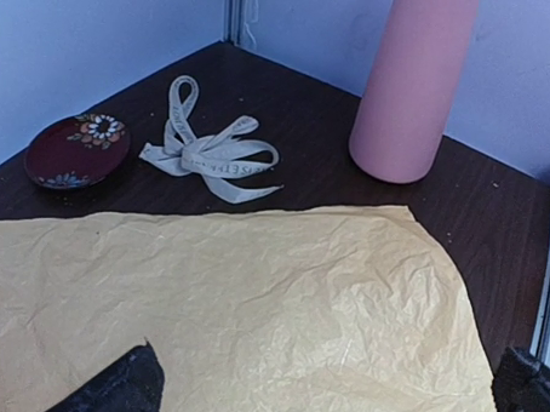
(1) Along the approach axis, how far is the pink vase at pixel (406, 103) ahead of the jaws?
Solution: Approximately 0.393m.
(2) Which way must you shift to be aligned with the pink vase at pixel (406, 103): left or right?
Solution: Right.
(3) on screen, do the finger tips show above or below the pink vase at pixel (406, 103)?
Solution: Below.
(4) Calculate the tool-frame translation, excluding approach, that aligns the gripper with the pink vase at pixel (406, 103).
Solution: Right by 0.091m, down by 0.041m.
